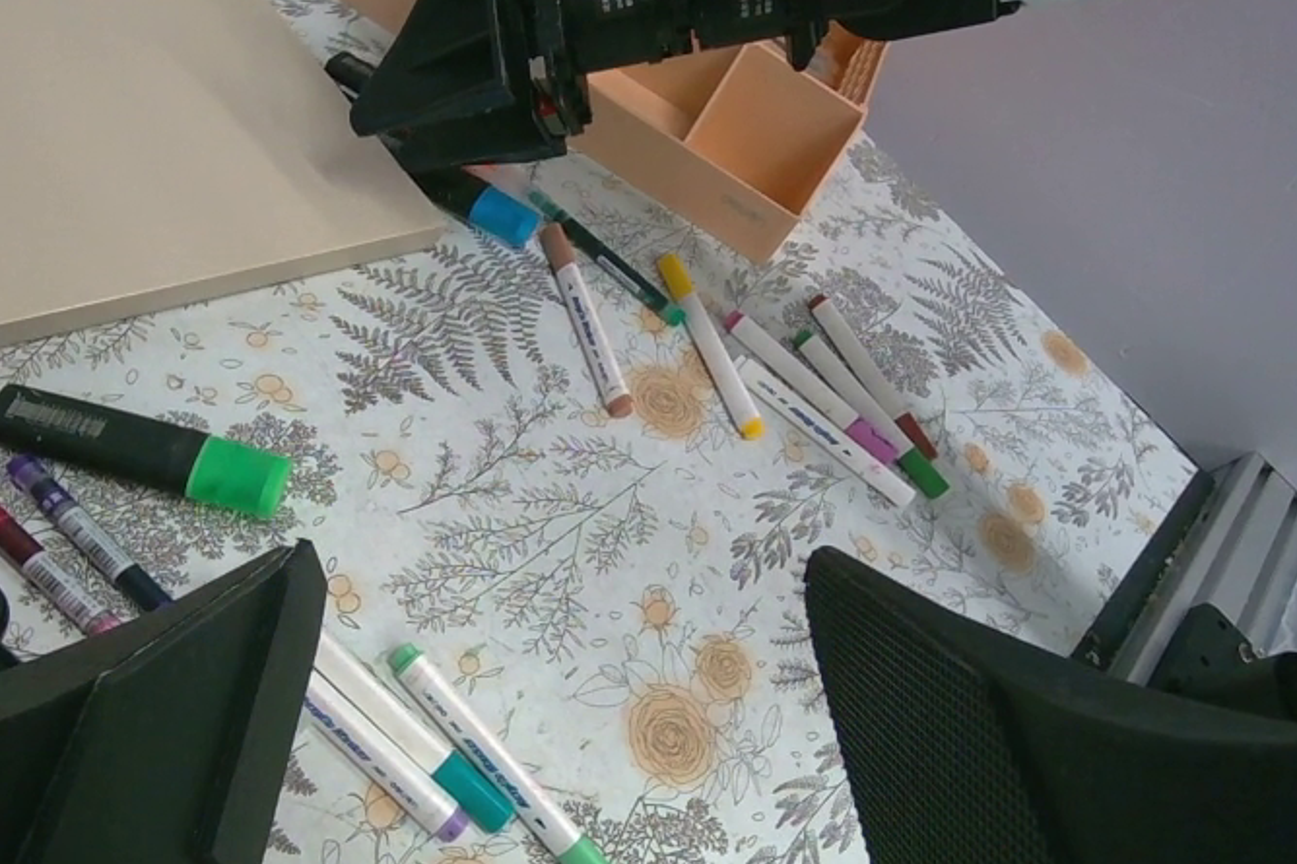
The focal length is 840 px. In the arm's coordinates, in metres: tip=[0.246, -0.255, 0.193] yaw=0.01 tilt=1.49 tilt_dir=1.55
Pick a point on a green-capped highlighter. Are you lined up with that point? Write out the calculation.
Green-capped highlighter: pixel (133, 447)
Spot straight below the gripper: (375, 784)
Error right in the picture ≈ -0.106 m
Error up in the picture ≈ 0.106 m
Picture right, in the arm's axes = (cos(yaw), sin(yaw)) = (cos(0.01), sin(0.01)) = (1.000, 0.010)
Picture up, in the arm's axes = (-sin(yaw), cos(yaw)) = (-0.010, 1.000)
Move = error right · picture right + error up · picture up = -0.106 · (1.000, 0.010) + 0.106 · (-0.010, 1.000) = (-0.107, 0.105) m
New position = tip + move = (0.246, -0.255) + (-0.107, 0.105) = (0.139, -0.150) m
Length of the move = √((-0.107)² + 0.105²) = 0.150 m
Lined up (within 0.02 m)? 0.150 ≥ 0.02, so no
